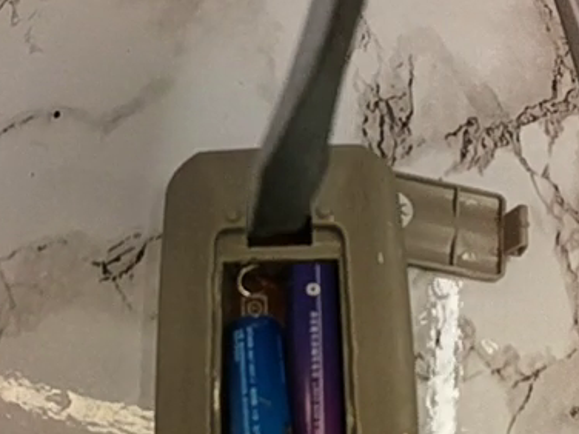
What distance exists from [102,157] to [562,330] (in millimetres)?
126

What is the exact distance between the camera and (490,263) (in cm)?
12.2

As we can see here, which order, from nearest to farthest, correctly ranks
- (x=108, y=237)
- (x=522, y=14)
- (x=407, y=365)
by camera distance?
(x=407, y=365) < (x=108, y=237) < (x=522, y=14)

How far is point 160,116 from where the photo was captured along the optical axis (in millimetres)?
137

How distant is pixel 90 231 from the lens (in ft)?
0.397

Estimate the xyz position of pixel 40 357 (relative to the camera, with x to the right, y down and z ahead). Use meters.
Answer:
(-0.057, 0.032, 0.107)

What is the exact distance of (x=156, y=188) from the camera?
0.127 m

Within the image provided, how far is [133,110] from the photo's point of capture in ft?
0.451

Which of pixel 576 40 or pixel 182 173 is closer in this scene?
pixel 182 173

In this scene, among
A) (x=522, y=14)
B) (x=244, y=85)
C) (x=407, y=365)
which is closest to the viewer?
(x=407, y=365)

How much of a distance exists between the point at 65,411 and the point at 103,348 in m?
0.017

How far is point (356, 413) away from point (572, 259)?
79 mm

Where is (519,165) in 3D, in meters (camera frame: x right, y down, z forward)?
(0.065, -0.015, 0.136)

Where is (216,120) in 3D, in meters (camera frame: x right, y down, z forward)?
(-0.020, -0.026, 0.137)

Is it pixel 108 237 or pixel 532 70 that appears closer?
pixel 108 237

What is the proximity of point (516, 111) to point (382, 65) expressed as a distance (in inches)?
1.69

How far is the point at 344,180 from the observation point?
0.330 ft

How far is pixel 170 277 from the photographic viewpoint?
96 mm

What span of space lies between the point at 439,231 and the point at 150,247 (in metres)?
0.070

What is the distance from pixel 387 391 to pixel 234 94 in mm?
91

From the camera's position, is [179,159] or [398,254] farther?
[179,159]

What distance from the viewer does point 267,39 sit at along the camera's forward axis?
0.496ft

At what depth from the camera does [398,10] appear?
161 mm
